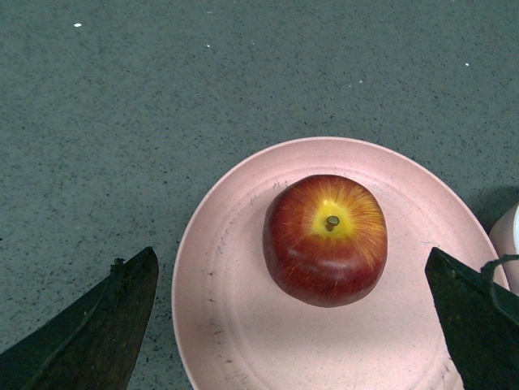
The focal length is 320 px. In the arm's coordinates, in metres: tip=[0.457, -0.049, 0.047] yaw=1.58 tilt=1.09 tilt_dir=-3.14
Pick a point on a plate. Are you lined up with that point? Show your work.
Plate: pixel (247, 336)
Spot straight below the gripper: (267, 335)
Gap right in the picture ≈ -0.013 m
Gap up in the picture ≈ -0.001 m
Picture right, in the arm's axes = (cos(yaw), sin(yaw)) = (cos(1.58), sin(1.58)) = (-0.009, 1.000)
Picture up, in the arm's axes = (-sin(yaw), cos(yaw)) = (-1.000, -0.009)
Move = gap right × picture right + gap up × picture up = -0.013 × (-0.009, 1.000) + (-0.001) × (-1.000, -0.009) = (0.001, -0.013) m
Goal = tip + move = (0.457, -0.049) + (0.001, -0.013) = (0.458, -0.062) m
Distance to move = √(0.001² + (-0.013)²) = 0.013 m
Lined up (within 0.02 m)? 0.013 < 0.02, so yes
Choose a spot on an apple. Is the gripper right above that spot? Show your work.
Apple: pixel (325, 231)
Spot straight below the gripper: (267, 335)
Gap right in the picture ≈ 0.027 m
Gap up in the picture ≈ 0.041 m
Picture right, in the arm's axes = (cos(yaw), sin(yaw)) = (cos(1.58), sin(1.58)) = (-0.009, 1.000)
Picture up, in the arm's axes = (-sin(yaw), cos(yaw)) = (-1.000, -0.009)
Move = gap right × picture right + gap up × picture up = 0.027 × (-0.009, 1.000) + 0.041 × (-1.000, -0.009) = (-0.041, 0.027) m
Goal = tip + move = (0.457, -0.049) + (-0.041, 0.027) = (0.416, -0.022) m
Distance to move = √((-0.041)² + 0.027²) = 0.049 m
Lined up (within 0.02 m)? 0.049 ≥ 0.02, so no
